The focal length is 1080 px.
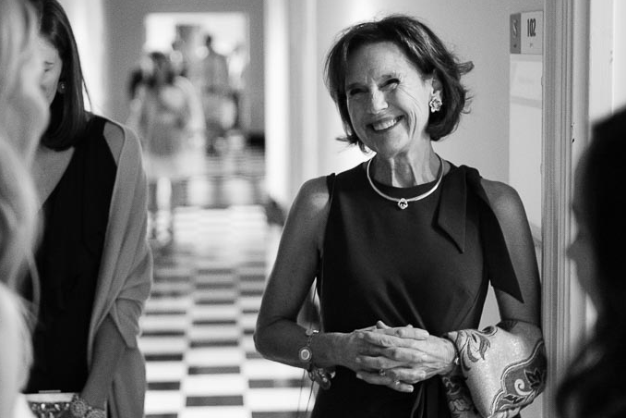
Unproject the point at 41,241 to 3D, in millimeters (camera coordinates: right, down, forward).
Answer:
(-552, 67, 2150)

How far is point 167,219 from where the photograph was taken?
34.9 feet

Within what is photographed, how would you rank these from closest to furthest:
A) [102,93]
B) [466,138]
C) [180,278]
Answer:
[466,138], [180,278], [102,93]

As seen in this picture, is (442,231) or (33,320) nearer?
(33,320)

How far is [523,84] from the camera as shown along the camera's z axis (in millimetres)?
2680

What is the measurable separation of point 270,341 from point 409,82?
571 millimetres

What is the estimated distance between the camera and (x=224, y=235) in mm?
10364

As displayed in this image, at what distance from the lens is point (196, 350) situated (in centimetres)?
613

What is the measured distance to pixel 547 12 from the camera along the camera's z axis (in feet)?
7.82

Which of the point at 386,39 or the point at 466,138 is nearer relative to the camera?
the point at 386,39

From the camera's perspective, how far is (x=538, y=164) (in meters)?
2.60

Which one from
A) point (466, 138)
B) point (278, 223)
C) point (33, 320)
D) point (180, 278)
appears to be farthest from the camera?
point (278, 223)

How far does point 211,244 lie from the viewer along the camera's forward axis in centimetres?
980

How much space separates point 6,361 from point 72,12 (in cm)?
1142

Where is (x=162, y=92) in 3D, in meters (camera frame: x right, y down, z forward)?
(-1.34, -1.04, 9.45)

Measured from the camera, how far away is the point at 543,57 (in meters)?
2.45

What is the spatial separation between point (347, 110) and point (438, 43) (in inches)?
8.7

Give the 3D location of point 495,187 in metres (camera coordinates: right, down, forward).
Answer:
(0.35, -0.04, 2.11)

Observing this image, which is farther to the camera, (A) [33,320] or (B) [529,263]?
(B) [529,263]

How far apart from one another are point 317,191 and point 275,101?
34.6 ft

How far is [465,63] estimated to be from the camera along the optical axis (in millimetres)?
2152

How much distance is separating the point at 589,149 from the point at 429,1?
9.43 ft

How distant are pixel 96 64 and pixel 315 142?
19.4 ft
